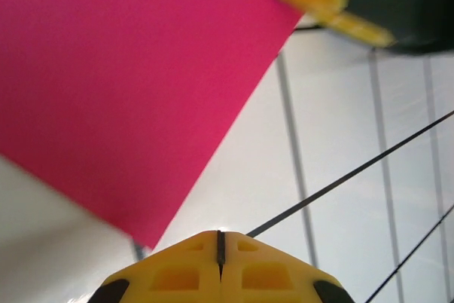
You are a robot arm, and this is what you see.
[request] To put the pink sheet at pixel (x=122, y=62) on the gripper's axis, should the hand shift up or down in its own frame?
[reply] up
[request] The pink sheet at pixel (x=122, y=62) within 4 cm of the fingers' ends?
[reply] no
